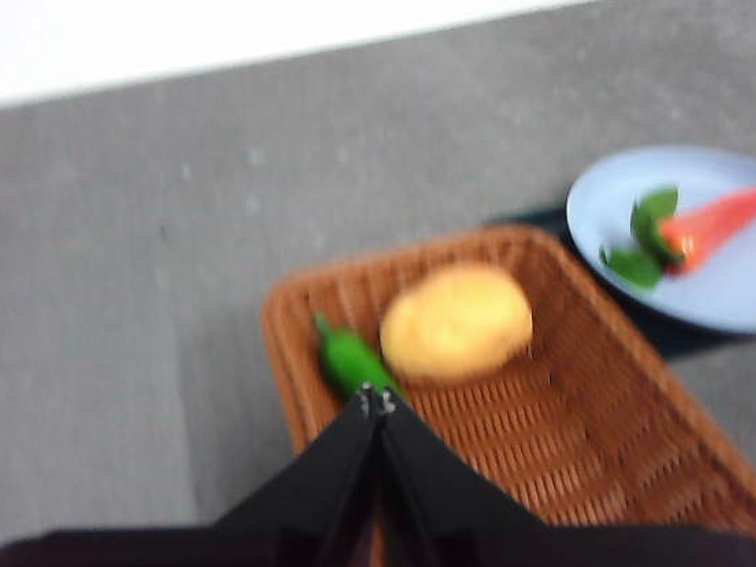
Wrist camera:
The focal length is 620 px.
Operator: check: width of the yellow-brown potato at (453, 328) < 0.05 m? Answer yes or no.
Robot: No.
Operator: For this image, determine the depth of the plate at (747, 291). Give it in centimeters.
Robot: 45.0 cm from the camera.
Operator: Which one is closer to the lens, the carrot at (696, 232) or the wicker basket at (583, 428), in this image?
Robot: The wicker basket is in front.
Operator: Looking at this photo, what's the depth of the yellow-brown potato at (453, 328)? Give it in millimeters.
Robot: 346 mm or so.
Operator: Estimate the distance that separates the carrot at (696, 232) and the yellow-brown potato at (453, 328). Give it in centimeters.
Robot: Straight line: 22.4 cm.
